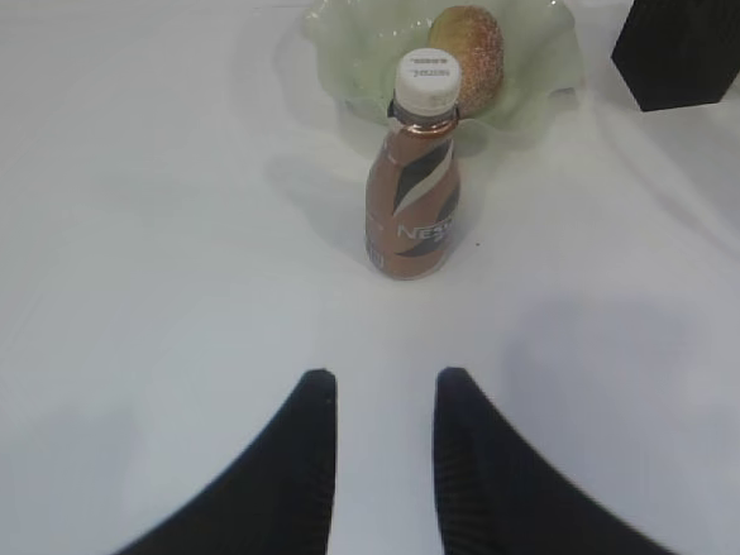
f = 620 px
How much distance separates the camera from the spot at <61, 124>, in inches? 19.5 inches
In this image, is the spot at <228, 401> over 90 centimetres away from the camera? no
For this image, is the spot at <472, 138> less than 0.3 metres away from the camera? no
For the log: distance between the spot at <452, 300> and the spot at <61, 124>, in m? 0.339 metres
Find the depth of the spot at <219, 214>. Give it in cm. 45.5 centimetres
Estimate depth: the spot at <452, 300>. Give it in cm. 42.1 centimetres
